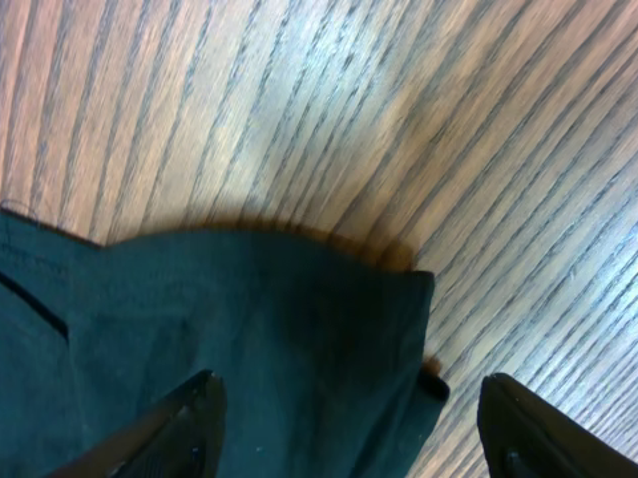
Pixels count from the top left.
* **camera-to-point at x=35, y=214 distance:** 0.158 metres
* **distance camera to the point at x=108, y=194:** 0.150 metres
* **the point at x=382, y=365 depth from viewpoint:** 0.145 metres
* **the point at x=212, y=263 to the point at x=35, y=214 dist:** 0.066 metres
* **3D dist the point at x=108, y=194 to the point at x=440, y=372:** 0.128 metres
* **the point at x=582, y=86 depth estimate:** 0.110 metres
